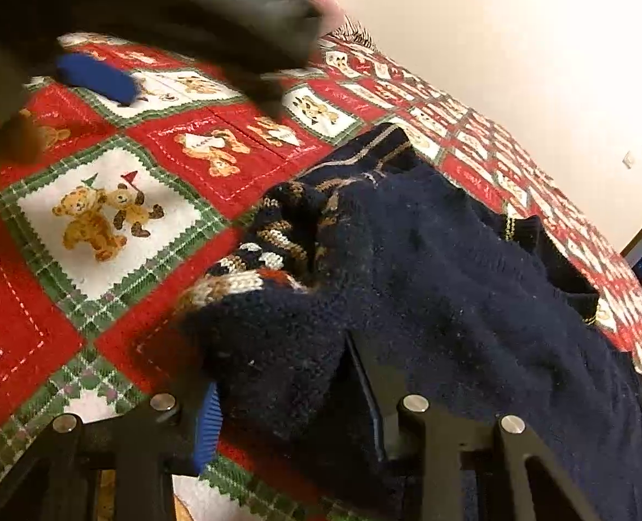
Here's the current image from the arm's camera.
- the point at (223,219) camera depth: 16.6 cm
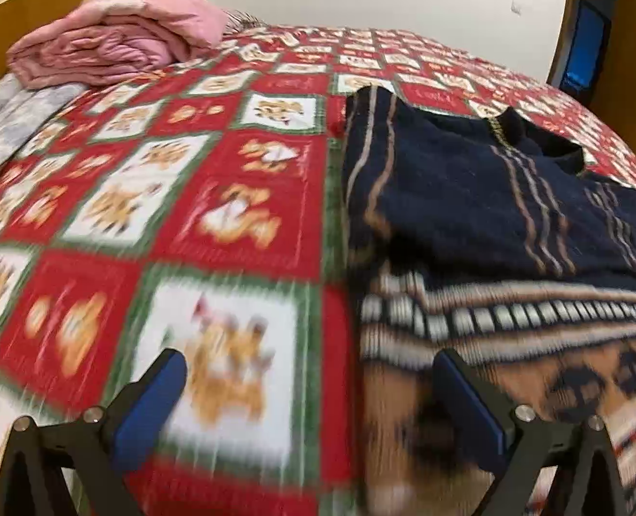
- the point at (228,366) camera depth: 11.5 cm
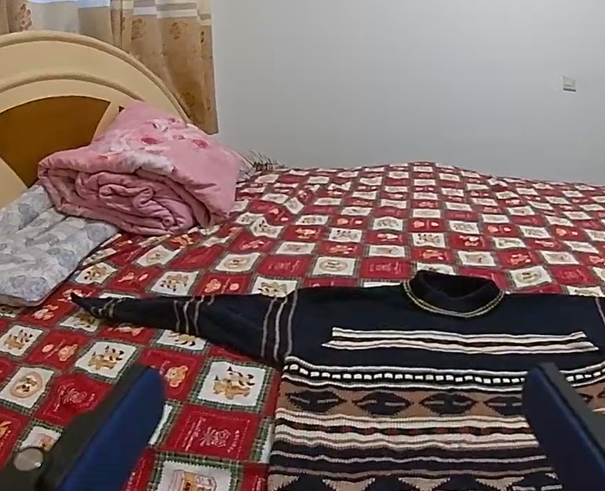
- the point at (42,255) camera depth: 78.6 cm
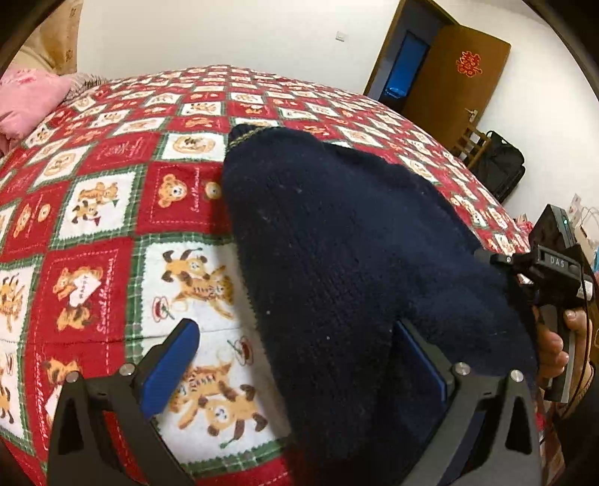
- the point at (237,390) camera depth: 10.5 cm
